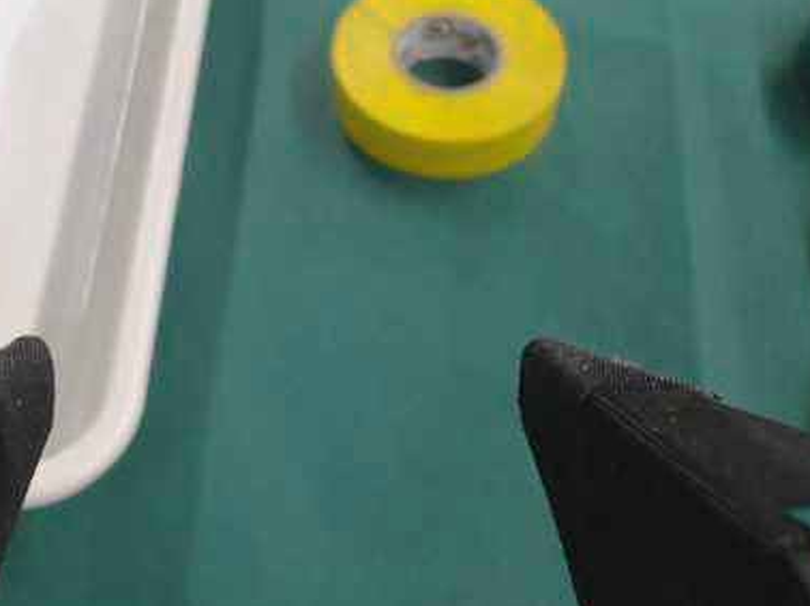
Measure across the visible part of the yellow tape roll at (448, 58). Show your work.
Real span ≈ 7.2 cm
Edges: (335, 74), (564, 74)
Span in pixels = 564 - 335 = 229 px
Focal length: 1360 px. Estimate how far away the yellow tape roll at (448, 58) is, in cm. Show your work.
Distance = focal length × real span / span in pixels = 1360 × 7.2 / 229 = 42.8 cm
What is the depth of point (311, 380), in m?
0.391
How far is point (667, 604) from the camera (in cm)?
13.0
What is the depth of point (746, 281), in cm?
40.9
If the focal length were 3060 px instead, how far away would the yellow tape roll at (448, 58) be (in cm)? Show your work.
Distance = focal length × real span / span in pixels = 3060 × 7.2 / 229 = 96.2 cm
